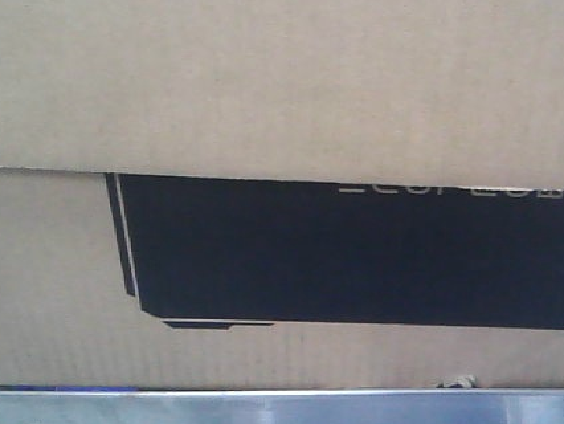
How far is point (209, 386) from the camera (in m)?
0.294
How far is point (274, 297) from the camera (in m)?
0.267
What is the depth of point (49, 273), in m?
0.260
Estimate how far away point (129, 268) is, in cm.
25.9
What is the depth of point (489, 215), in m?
0.247
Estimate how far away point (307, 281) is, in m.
0.263
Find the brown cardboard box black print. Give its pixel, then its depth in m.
(246, 183), 0.240 m
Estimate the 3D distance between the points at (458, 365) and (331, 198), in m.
0.100
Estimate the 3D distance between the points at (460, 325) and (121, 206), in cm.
14.4
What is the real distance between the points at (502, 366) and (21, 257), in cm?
20.4
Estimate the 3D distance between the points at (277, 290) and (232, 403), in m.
0.066
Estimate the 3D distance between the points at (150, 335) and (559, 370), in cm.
18.0
